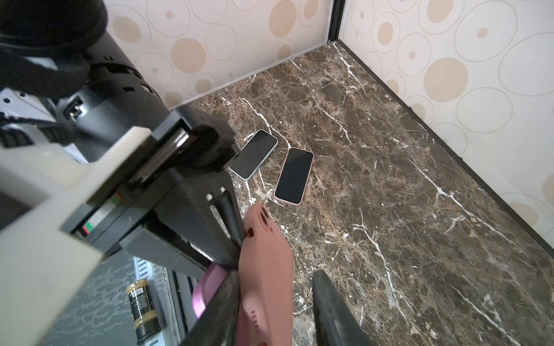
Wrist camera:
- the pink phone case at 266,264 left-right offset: 0.5 centimeters left
